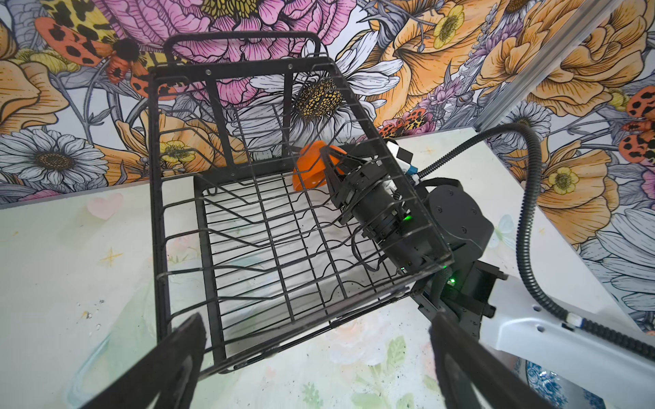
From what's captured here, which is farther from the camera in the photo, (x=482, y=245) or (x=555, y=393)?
(x=555, y=393)

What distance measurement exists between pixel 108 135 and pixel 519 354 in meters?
0.598

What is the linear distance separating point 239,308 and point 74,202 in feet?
1.111

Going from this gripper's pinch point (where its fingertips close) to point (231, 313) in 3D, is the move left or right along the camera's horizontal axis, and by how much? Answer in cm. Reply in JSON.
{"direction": "left", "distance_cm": 13.4}

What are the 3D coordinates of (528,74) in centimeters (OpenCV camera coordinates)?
(53.9, -29.4, 59.0)

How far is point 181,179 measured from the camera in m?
0.453

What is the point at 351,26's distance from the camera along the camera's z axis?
1.165 ft

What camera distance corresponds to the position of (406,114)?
0.573 m

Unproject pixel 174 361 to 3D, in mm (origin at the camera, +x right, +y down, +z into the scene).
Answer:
(-47, 50, 74)

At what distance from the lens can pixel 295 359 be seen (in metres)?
0.340

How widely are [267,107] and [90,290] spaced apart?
1.247 ft

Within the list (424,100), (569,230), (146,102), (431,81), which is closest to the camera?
(146,102)

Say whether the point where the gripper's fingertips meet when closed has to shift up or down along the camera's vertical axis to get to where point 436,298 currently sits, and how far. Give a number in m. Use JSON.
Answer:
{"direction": "down", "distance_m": 0.057}

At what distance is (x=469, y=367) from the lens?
7.4 centimetres

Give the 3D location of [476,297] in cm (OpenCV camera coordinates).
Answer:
(16.9, 10.0, 24.7)

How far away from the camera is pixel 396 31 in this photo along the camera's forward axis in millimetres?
386

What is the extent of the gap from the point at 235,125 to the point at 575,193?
2.650ft

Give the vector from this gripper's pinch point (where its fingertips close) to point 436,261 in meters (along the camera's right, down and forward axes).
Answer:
(0.108, 0.004, 0.115)

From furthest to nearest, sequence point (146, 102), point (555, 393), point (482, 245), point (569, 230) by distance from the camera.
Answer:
point (569, 230), point (555, 393), point (146, 102), point (482, 245)

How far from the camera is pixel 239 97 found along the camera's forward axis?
386mm

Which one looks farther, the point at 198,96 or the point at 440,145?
the point at 440,145

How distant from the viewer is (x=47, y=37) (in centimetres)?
25.2

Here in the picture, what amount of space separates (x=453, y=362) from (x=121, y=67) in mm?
429

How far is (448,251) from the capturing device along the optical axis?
20.0 centimetres

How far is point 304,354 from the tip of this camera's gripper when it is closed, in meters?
0.303

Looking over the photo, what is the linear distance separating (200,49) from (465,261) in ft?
1.312
